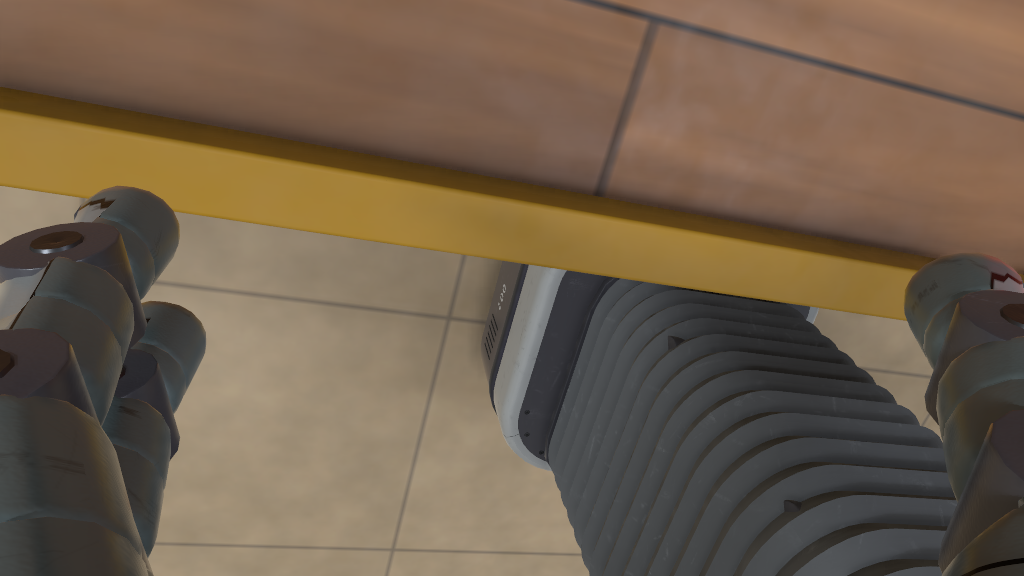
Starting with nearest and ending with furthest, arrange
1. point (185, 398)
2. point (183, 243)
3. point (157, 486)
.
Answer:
point (157, 486) → point (183, 243) → point (185, 398)

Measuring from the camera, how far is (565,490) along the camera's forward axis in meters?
1.042

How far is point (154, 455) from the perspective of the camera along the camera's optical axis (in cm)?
10.1

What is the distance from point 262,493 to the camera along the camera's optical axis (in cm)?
139.9

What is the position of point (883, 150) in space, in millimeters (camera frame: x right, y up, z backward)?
(161, 59, -301)

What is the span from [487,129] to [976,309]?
7.44 inches

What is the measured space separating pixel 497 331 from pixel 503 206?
937 millimetres

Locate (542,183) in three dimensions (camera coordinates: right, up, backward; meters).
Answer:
(0.012, 0.042, -0.278)

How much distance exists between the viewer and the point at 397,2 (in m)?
0.237

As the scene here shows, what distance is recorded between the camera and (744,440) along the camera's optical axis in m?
0.686

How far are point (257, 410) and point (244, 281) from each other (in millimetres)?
272

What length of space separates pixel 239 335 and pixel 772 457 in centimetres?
92.4

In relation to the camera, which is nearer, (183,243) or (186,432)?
(183,243)

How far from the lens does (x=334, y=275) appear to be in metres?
1.205

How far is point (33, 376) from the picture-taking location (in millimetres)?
70

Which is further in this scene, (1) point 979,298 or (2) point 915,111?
(2) point 915,111

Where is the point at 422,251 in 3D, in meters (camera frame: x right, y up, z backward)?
(-0.156, 0.064, -1.215)

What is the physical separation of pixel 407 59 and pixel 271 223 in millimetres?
75

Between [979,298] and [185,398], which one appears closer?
[979,298]

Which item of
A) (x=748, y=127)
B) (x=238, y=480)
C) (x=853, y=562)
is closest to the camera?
(x=748, y=127)

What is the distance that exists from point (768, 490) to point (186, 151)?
0.571 metres

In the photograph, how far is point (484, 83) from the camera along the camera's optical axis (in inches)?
10.06

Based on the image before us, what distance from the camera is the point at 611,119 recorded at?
10.68 inches
